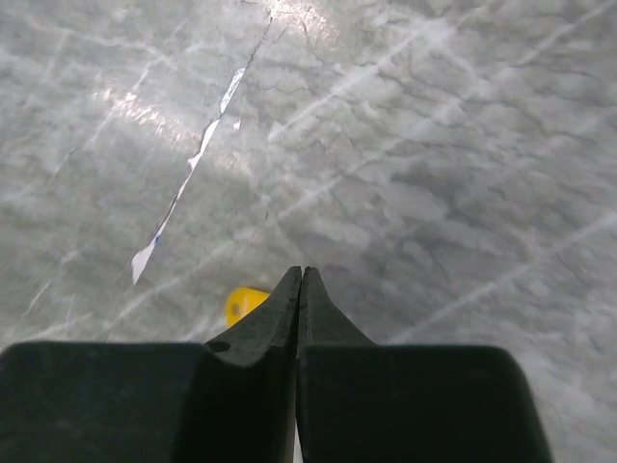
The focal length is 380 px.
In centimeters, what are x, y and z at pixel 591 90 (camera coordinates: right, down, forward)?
(10.1, -5.1, 13.7)

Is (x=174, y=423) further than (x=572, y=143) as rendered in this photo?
No

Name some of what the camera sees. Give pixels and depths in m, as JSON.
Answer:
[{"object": "yellow key", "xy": [243, 304], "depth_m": 0.174}, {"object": "table", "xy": [434, 145], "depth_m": 0.148}]

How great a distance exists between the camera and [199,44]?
143 millimetres

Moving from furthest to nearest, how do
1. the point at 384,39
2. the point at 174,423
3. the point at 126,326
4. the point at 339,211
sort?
the point at 126,326
the point at 339,211
the point at 384,39
the point at 174,423

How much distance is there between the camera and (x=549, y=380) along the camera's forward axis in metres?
0.18

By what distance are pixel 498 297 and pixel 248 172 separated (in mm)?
121

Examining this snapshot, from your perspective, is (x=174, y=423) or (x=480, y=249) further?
(x=480, y=249)

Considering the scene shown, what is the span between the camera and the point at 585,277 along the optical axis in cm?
16.0

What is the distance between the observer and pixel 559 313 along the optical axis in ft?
0.54

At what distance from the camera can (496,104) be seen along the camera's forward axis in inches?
5.56

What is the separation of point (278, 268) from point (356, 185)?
0.05 metres

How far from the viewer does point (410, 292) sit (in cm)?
16.9

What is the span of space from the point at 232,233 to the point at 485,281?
0.11 metres

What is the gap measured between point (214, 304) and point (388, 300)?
8.1 cm

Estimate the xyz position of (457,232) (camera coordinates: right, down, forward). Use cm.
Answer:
(5.9, 0.1, 15.8)

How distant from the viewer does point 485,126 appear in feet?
0.47

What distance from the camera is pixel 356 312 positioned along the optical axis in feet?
0.57
